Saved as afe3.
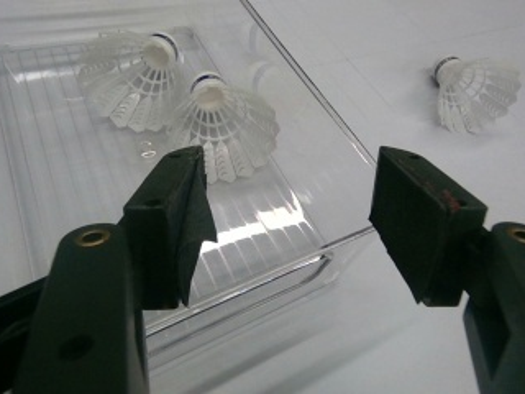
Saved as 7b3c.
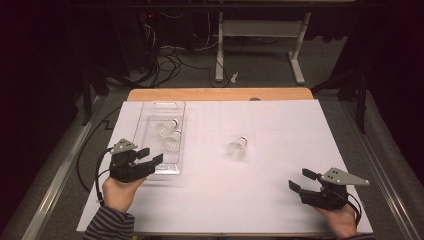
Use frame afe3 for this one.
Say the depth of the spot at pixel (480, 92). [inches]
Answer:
The depth is 11.9 inches.
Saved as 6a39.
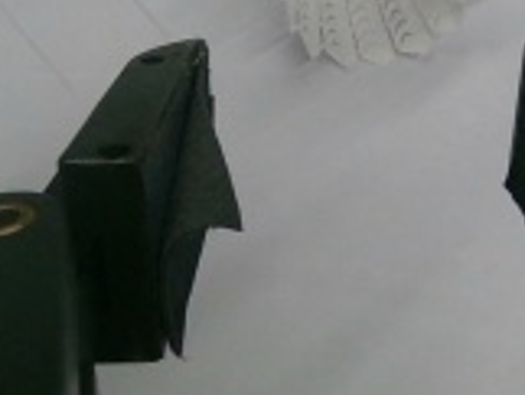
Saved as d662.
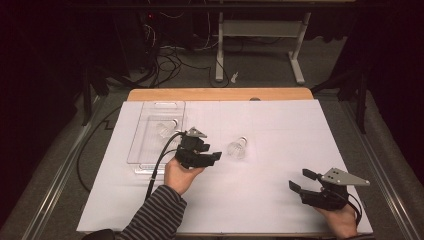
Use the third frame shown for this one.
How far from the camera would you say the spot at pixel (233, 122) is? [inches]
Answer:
Its depth is about 7.6 inches.
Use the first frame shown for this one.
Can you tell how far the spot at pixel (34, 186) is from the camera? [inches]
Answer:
Close to 8.2 inches.
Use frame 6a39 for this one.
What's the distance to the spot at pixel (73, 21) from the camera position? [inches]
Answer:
Close to 7.8 inches.
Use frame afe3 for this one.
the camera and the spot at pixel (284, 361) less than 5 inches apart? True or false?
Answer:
false
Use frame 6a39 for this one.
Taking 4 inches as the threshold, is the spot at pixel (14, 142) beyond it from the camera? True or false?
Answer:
true
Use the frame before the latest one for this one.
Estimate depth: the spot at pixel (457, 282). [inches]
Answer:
Close to 7.3 inches.
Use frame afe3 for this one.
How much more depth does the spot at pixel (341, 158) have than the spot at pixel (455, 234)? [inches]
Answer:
Around 7.2 inches, I think.
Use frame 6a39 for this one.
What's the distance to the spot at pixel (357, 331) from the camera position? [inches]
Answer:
Somewhere near 7.0 inches.
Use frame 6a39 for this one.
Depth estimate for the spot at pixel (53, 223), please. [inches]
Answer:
It's 3.0 inches away.
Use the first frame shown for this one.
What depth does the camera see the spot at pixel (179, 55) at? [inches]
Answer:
The camera is 11.6 inches from the spot at pixel (179, 55).
